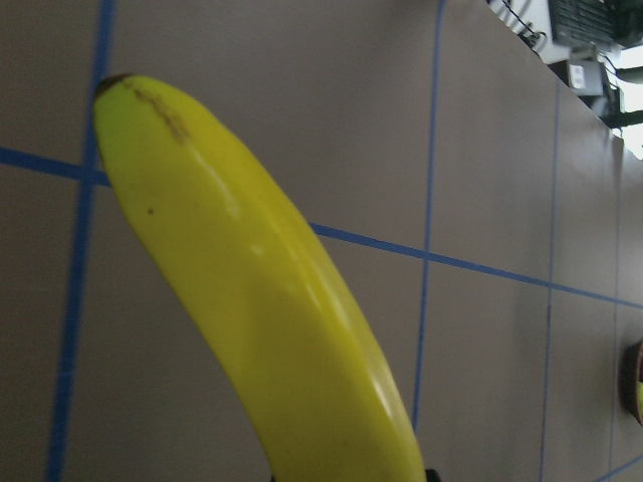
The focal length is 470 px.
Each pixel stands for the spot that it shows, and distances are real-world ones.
measured distance point (234, 220) to point (512, 365) = 74 cm
point (8, 445) camera distance = 29 cm
point (195, 82) distance from point (8, 445) = 29 cm
depth at point (512, 365) = 75 cm
depth reading for point (597, 213) = 104 cm
point (373, 300) distance from viewpoint = 52 cm
distance from point (373, 300) to point (597, 213) = 77 cm
